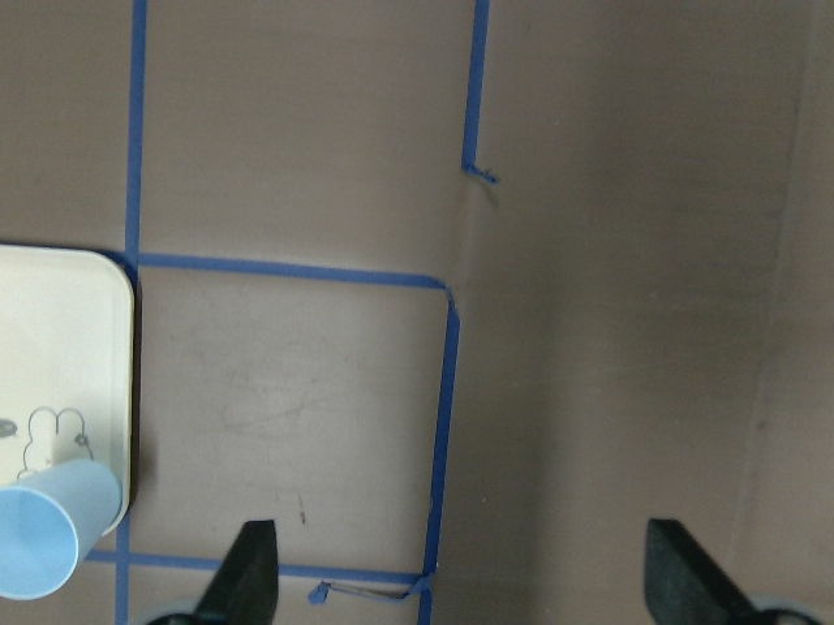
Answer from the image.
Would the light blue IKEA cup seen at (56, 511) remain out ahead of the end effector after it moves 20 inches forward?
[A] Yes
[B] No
B
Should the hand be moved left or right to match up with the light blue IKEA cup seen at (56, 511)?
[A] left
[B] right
A
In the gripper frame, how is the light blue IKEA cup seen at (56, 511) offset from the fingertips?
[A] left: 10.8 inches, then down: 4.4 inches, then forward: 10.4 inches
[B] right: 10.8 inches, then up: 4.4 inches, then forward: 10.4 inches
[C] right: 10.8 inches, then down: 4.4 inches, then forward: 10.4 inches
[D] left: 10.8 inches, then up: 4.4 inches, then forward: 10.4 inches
A
